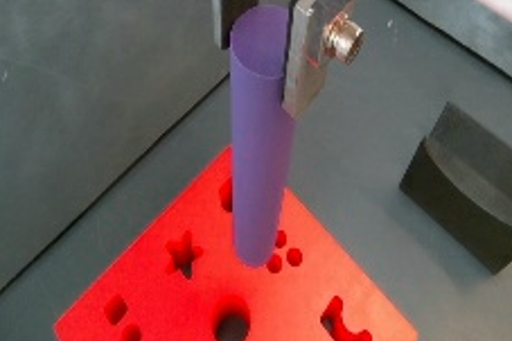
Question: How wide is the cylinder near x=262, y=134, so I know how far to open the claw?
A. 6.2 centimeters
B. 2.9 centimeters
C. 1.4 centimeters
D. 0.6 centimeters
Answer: B. 2.9 centimeters

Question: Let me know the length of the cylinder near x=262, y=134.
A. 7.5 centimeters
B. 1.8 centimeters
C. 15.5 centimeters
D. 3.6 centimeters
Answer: C. 15.5 centimeters

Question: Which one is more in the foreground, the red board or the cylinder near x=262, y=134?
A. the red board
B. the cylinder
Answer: B. the cylinder

